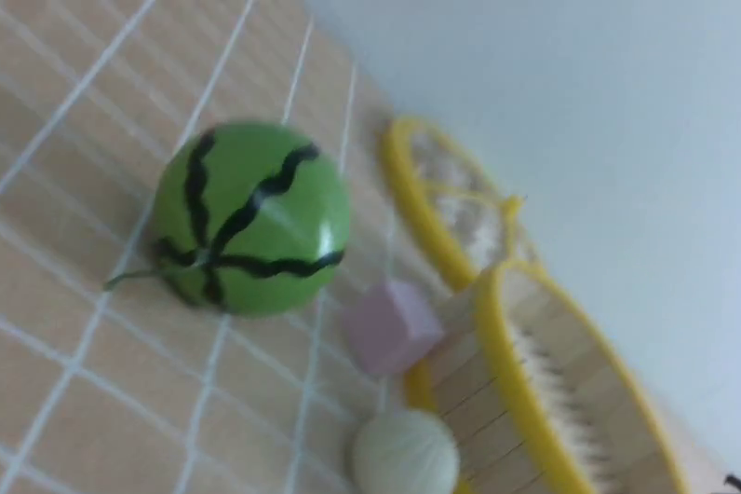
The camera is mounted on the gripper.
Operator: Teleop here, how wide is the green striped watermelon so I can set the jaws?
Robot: 7.2 centimeters
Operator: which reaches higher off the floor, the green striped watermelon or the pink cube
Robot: the green striped watermelon
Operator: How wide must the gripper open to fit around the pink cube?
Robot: 4.8 centimeters
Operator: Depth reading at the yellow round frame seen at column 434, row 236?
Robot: 59.6 centimeters
